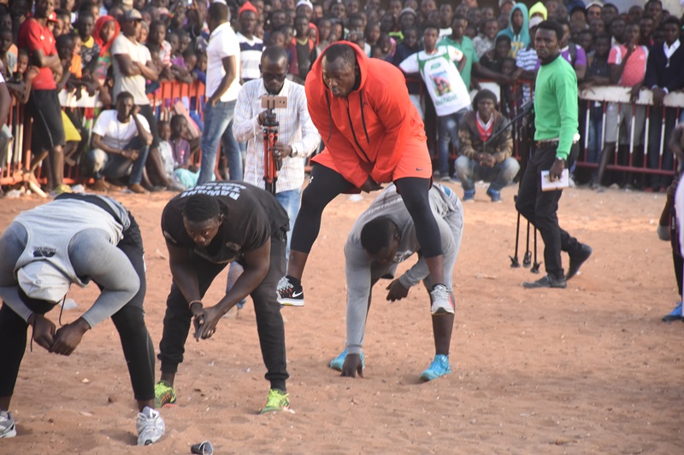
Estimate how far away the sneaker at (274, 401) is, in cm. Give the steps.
Edges: (260, 411), (293, 411)
True size parallel to the image plane ~ 15.4 cm
Size in pixels = 293 - 260 = 33 px
Focal length ~ 3970 px
Distance from the camera = focal length * true size / size in pixels = 3970 * 15.4 / 33 = 1852.7 cm
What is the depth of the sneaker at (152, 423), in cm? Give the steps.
Edges: (148, 406), (148, 445)
True size parallel to the image plane ~ 17.3 cm
Size in pixels = 445 - 406 = 39 px
Distance from the camera = focal length * true size / size in pixels = 3970 * 17.3 / 39 = 1761.1 cm
